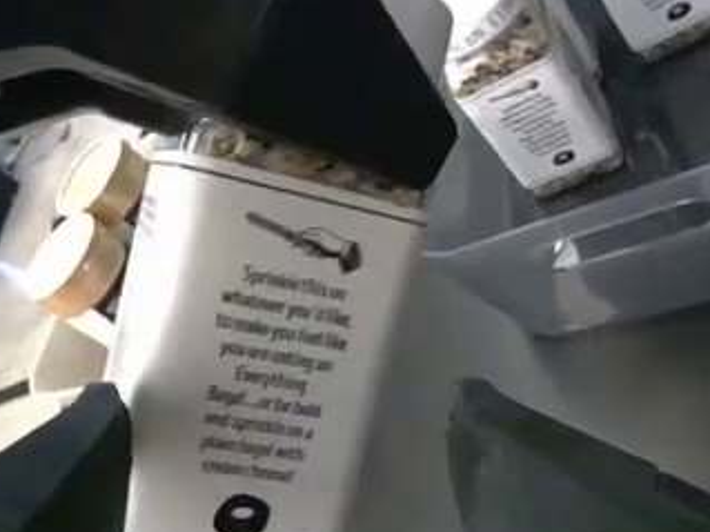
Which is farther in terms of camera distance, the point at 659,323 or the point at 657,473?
the point at 659,323

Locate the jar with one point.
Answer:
(248, 421)

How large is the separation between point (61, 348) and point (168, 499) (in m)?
0.347

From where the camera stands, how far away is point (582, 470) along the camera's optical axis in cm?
8.0

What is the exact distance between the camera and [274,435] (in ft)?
0.366

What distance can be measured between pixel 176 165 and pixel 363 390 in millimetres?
45

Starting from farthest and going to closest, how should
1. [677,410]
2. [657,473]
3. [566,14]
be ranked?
[566,14], [677,410], [657,473]

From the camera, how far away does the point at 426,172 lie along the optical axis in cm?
10.9

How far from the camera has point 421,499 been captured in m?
0.317

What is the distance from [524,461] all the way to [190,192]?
0.056 metres

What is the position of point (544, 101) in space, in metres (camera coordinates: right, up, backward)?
(0.072, 0.065, -0.304)

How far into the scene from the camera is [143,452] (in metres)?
0.105

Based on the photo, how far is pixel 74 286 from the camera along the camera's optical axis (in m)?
0.369

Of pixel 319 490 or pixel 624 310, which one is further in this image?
pixel 624 310

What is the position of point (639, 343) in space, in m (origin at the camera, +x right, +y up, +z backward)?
(0.108, -0.031, -0.302)

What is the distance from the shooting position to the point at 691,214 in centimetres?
24.7

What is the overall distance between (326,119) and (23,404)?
2.560 metres

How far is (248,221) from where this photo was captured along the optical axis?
0.105 metres
